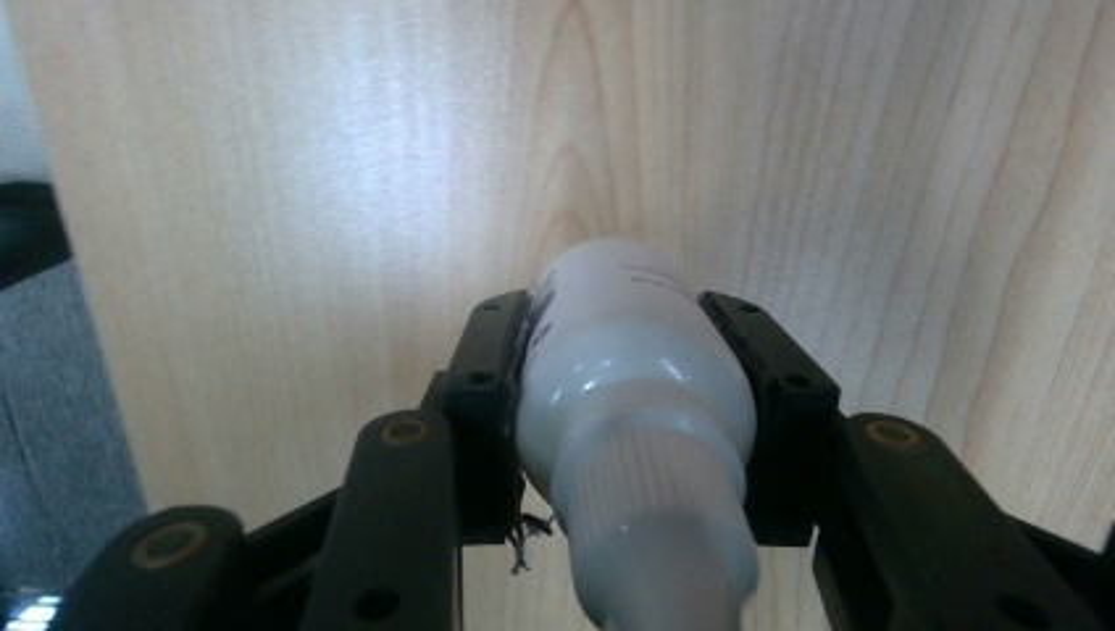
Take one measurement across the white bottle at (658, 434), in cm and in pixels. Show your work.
Physical span ≈ 3.1 cm
Edge pixels: (519, 437), (753, 433)
Span in pixels = √((753 − 519)² + (437 − 433)²) = 234 px
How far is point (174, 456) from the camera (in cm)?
16.6
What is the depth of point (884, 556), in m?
0.056
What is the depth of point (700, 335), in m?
0.076
